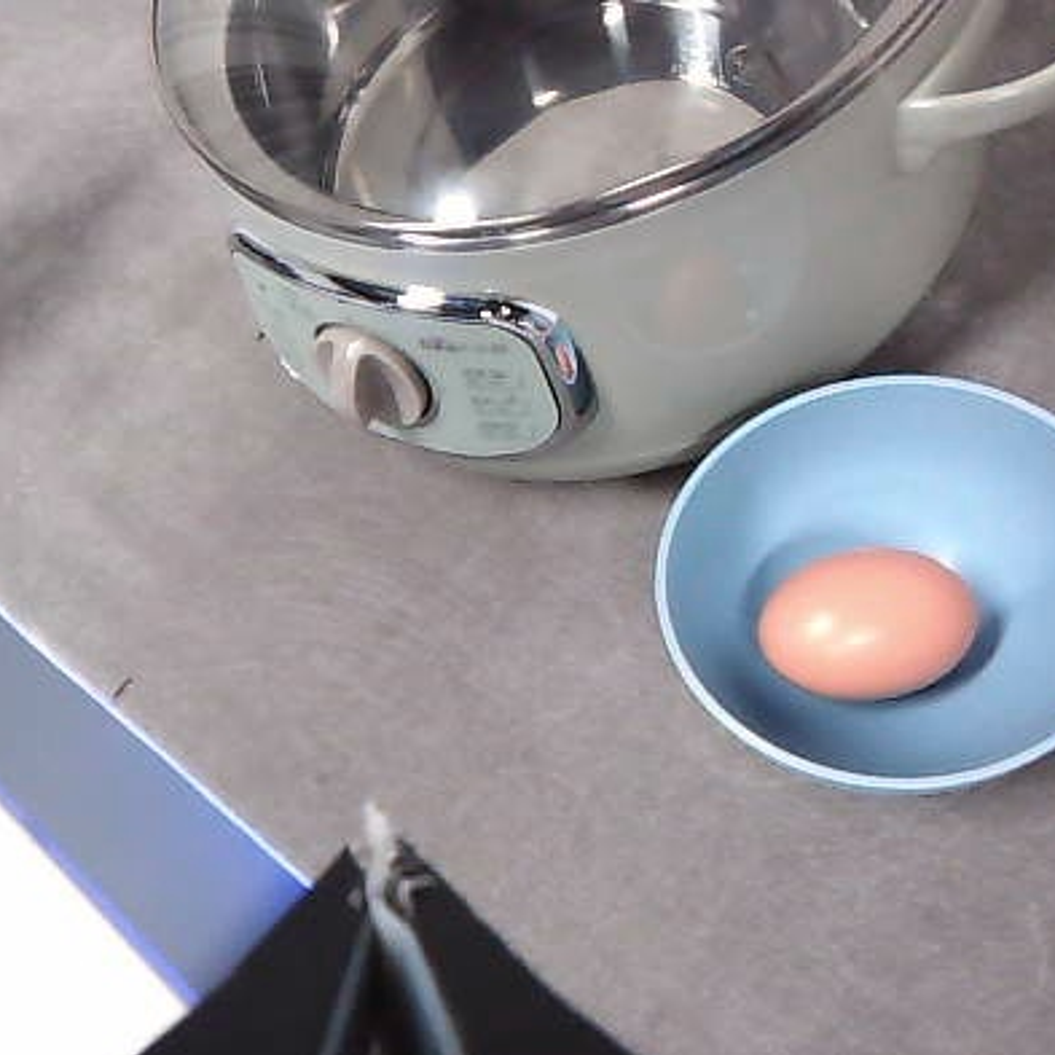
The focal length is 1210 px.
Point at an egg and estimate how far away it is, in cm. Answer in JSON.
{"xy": [876, 624], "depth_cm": 33.3}
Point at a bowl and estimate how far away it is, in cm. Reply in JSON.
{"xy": [959, 471], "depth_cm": 35.4}
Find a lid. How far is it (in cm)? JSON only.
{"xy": [398, 122], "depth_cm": 45.8}
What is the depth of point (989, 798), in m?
0.34
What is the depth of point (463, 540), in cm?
43.2
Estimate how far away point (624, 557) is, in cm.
41.1
